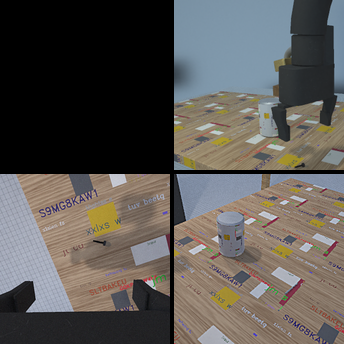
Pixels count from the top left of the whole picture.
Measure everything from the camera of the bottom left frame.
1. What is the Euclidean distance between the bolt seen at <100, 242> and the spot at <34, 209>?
5.3 inches
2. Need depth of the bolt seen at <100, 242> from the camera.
8.3 inches
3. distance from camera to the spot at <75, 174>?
7.9 inches
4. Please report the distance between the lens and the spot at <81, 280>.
9.2 inches
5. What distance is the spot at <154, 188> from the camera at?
7.7 inches
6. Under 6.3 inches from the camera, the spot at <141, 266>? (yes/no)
no
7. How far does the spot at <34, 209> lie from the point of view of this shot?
8.5 inches
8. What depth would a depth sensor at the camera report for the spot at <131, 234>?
8.3 inches
